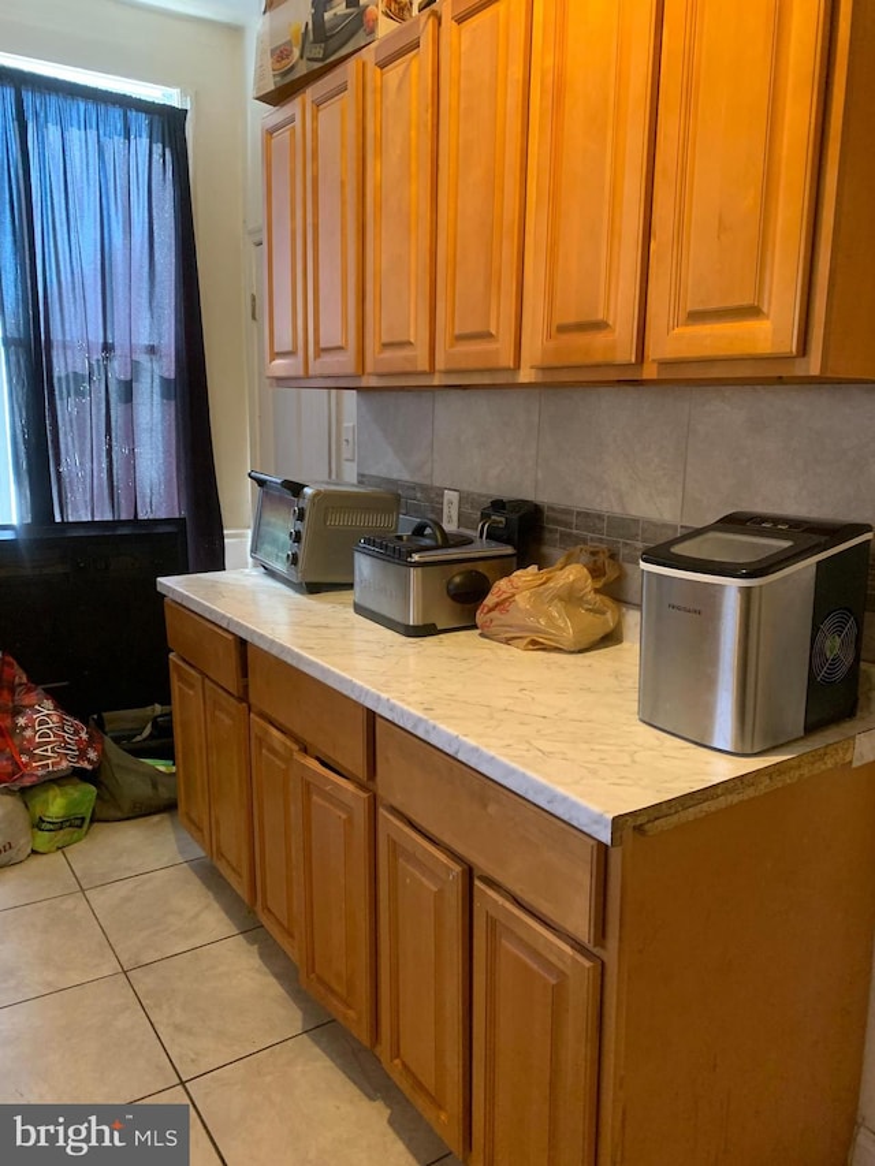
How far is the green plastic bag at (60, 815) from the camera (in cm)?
262.3
